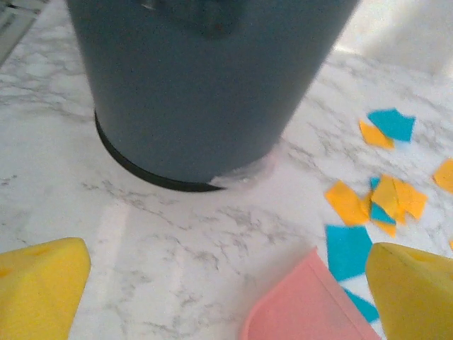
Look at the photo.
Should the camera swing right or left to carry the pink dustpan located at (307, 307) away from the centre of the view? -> left
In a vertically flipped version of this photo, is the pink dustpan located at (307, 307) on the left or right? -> right
